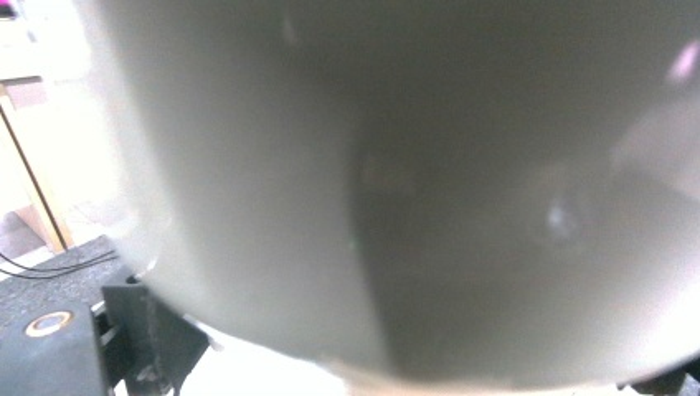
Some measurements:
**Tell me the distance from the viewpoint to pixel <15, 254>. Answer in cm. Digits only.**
133.0

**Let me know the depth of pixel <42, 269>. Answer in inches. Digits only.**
50.1

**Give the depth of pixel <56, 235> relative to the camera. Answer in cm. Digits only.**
135.0

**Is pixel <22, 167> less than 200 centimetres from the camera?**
yes

